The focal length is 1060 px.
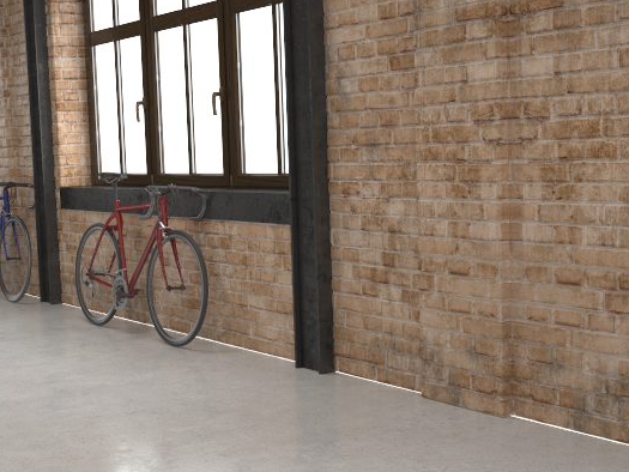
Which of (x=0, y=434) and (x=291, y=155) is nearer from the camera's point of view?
(x=0, y=434)

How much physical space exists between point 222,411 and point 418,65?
5.80 feet

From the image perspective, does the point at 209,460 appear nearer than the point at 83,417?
Yes

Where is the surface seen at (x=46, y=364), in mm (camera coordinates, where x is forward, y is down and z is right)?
(5840, 723, -1504)

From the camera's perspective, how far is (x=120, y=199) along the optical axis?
7221 millimetres

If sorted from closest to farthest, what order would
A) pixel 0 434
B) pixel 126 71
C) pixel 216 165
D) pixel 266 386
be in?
pixel 0 434 < pixel 266 386 < pixel 216 165 < pixel 126 71

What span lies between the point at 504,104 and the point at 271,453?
1.70 metres

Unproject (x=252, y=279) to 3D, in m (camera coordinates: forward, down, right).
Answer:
(6.04, 0.25, -0.36)

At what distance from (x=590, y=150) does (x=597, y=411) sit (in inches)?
39.6

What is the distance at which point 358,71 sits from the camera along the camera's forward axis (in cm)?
516

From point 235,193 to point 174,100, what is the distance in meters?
1.31

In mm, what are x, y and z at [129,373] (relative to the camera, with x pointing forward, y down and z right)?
(5574, 730, -981)

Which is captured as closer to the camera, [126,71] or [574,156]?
[574,156]

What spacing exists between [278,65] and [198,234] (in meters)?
1.15

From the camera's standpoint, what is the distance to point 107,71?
25.7 ft

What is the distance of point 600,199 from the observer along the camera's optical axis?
13.5 feet

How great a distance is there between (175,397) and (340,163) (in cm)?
142

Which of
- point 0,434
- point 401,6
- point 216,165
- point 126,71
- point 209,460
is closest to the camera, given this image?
point 209,460

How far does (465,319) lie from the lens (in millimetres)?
4649

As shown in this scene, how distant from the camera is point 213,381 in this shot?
17.5ft

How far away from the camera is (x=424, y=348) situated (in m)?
4.87

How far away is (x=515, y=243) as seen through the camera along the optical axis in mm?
4468

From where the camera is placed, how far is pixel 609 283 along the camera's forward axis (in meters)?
4.12
